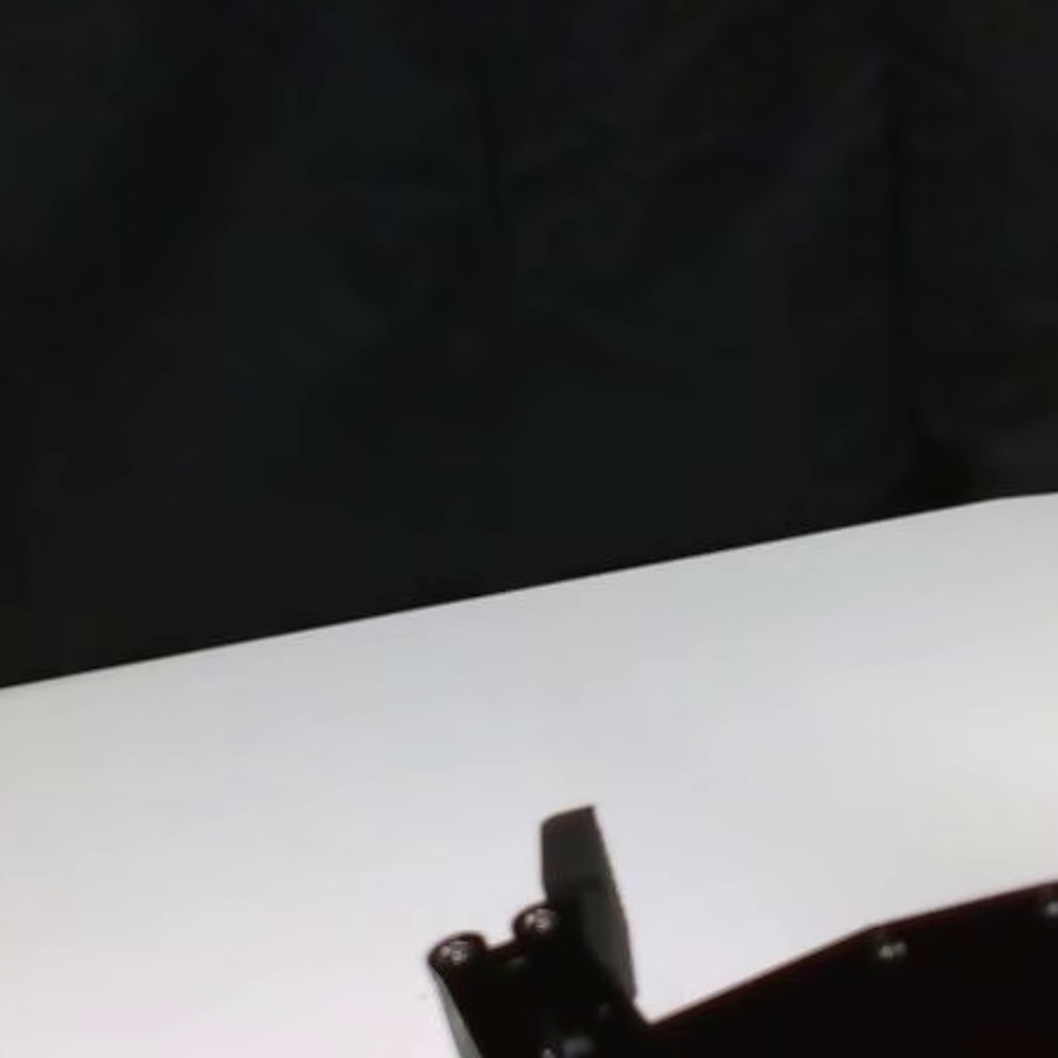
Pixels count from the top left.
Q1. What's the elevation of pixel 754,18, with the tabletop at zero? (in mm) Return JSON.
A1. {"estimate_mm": 210}

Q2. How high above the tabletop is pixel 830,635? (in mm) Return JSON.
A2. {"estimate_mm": 0}

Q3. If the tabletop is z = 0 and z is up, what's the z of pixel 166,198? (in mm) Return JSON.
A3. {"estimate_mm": 182}

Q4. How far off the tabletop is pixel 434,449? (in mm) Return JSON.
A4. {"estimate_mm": 70}

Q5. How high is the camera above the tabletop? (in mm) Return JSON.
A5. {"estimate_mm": 198}

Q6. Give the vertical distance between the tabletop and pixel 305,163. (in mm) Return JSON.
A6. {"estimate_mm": 186}

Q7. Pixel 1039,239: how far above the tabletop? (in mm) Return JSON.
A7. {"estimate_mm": 107}

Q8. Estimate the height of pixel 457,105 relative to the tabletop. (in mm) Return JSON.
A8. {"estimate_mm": 197}

